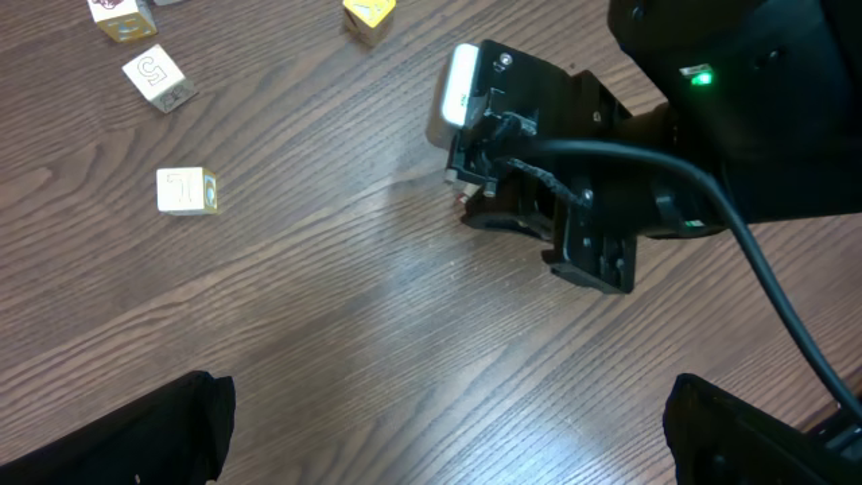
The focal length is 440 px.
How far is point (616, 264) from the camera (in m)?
0.217
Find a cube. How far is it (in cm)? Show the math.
Position in the image: (154, 73)
Opposite edges: (143, 93), (176, 66)
Apparent size = sqrt((176 - 143)^2 + (93 - 66)^2) = 43 px
True size ≈ 3.0 cm
Distance from the camera = focal length * true size / apparent size = 440 * 3.0 / 43 = 30.7 cm
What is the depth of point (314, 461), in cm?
33.2
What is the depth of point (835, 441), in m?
0.377
